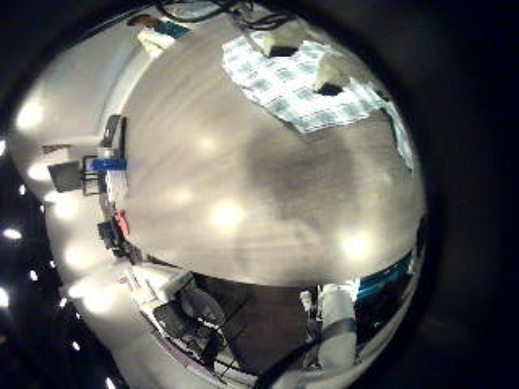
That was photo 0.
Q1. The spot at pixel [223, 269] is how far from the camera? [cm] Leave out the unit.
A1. 31.6

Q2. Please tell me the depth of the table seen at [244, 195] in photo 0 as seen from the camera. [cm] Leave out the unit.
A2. 24.1

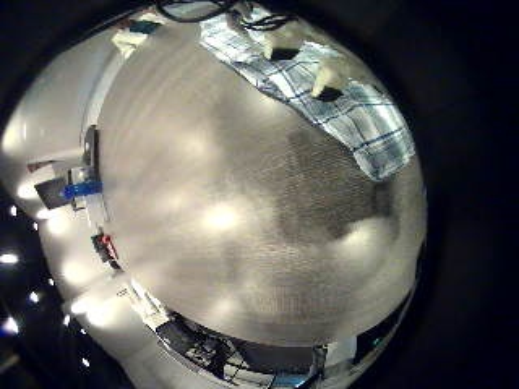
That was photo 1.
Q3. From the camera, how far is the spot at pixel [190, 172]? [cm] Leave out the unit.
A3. 15.1

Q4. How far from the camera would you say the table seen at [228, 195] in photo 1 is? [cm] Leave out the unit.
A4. 13.1

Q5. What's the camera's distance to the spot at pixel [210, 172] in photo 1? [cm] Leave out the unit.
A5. 13.5

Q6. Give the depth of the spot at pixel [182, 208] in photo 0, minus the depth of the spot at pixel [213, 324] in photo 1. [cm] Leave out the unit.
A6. 13.4

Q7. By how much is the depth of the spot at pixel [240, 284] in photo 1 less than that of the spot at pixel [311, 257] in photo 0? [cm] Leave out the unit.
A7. 2.7

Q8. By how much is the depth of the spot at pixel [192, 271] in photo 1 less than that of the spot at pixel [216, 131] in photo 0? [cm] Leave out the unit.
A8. 4.0

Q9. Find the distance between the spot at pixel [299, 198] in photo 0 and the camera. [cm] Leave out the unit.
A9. 18.1

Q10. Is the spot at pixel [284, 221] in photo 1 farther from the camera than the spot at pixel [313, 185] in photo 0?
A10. No.

